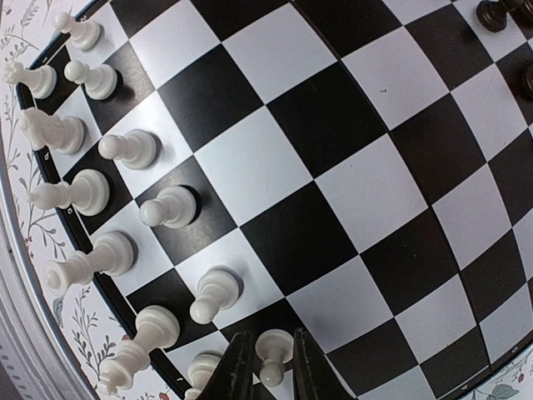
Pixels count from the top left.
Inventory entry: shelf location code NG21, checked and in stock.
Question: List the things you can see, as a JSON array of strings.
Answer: ["chessboard", "white chess pieces", "dark chess pieces", "floral-patterned surface", "black gripper fingers"]

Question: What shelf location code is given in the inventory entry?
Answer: NG21

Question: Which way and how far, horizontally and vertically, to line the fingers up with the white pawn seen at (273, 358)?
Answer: right: 0.1 cm / down: 0.5 cm

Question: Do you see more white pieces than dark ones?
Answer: Yes, more white ones.

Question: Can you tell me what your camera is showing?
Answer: A chessboard seen from above on a floral-patterned surface, with white pieces along the left, a few dark pieces at the upper right, and black gripper fingers at the bottom near a white pawn.

